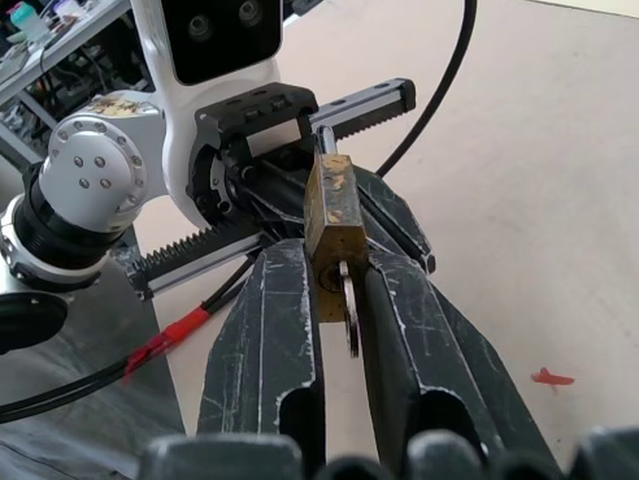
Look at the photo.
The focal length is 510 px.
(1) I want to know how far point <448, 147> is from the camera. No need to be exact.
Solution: 34 centimetres from the camera.
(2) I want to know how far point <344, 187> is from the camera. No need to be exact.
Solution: 10 centimetres from the camera.
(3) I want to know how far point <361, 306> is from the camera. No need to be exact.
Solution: 9 centimetres from the camera.
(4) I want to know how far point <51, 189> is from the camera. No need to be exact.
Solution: 26 centimetres from the camera.
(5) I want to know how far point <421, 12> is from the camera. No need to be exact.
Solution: 50 centimetres from the camera.
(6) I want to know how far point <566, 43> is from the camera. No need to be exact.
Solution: 36 centimetres from the camera.
